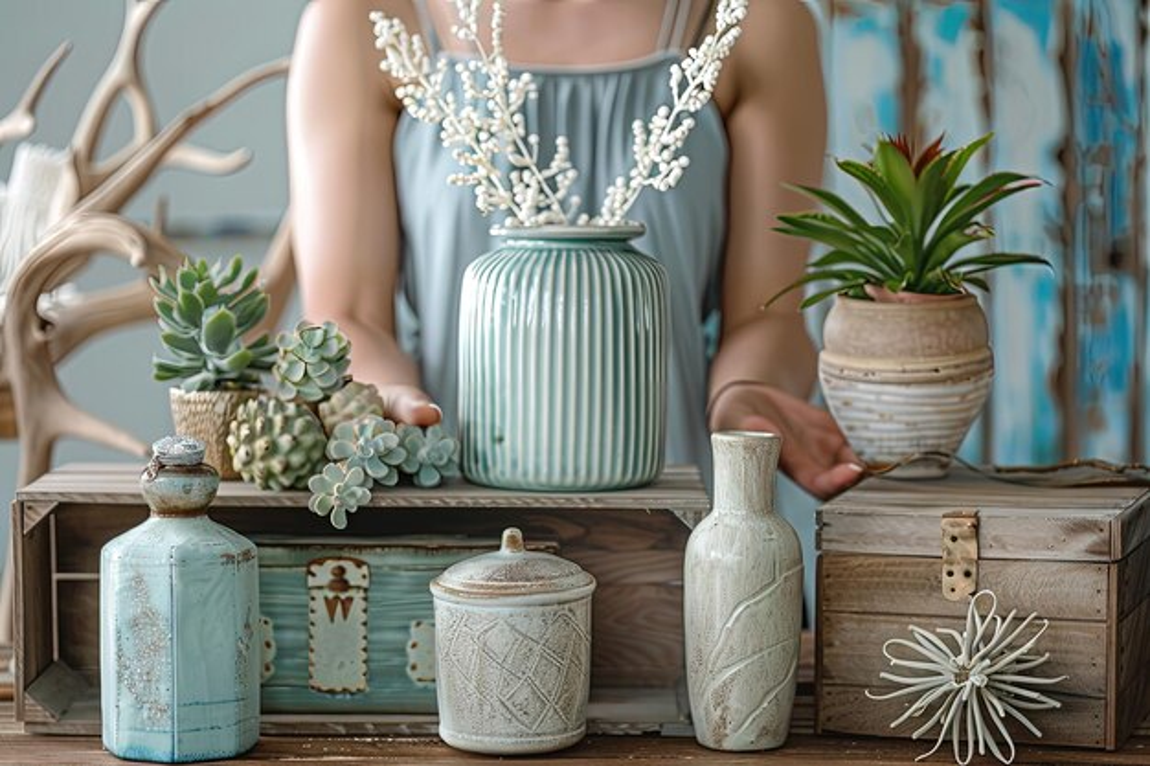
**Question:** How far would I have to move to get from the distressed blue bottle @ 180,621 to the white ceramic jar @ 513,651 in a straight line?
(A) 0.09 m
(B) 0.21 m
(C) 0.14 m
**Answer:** B

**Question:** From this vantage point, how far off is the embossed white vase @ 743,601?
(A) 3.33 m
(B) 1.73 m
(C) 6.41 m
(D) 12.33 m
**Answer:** B

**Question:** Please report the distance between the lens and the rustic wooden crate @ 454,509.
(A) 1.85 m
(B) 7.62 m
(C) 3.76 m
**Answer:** A

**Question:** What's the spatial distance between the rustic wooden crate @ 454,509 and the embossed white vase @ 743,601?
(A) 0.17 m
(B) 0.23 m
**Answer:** B

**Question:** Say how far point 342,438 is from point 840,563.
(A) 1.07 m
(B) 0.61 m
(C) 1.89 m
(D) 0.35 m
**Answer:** D

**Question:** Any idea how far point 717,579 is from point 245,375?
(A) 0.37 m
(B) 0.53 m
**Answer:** A

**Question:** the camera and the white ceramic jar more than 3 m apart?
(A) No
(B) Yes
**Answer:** A

